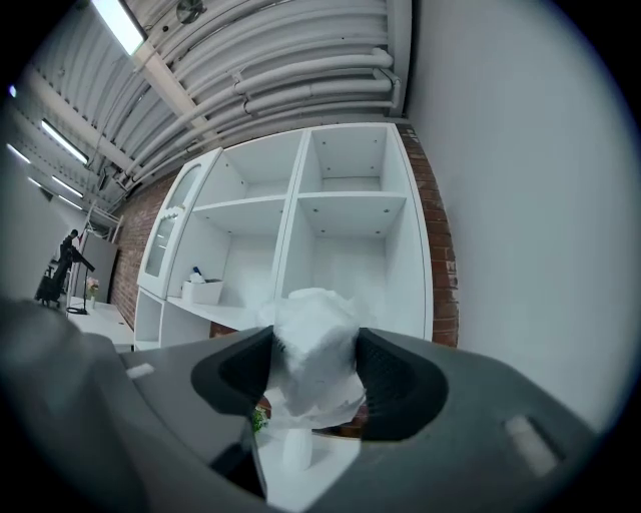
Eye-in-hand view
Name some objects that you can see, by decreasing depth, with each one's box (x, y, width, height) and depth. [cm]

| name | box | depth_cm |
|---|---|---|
| white storage box | [182, 280, 41, 25] | 43.1 |
| white shelf cabinet | [136, 123, 297, 224] | 37.0 |

